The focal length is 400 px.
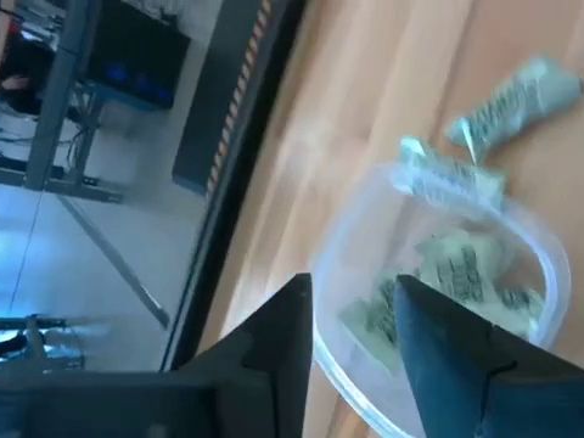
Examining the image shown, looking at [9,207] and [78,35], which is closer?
[78,35]

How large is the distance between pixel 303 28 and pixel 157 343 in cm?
213.9

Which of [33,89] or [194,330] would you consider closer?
[194,330]

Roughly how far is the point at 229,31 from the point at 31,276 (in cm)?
330.0

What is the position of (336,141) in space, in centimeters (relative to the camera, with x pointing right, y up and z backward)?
(2.8, 4.8, -24.4)

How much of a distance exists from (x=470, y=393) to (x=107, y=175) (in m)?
3.374

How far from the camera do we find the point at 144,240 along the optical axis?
245.0cm

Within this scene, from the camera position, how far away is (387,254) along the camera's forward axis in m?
0.203

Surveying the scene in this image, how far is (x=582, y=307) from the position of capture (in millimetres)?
138

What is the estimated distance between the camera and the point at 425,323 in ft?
0.263

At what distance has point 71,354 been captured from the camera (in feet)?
9.924

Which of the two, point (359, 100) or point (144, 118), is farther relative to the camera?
point (144, 118)

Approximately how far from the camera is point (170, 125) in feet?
8.001

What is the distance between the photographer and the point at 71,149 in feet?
9.441

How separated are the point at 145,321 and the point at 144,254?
0.396 meters

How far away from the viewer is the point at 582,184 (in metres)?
0.144

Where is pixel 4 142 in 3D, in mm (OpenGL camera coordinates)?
(-1691, 448, -2427)
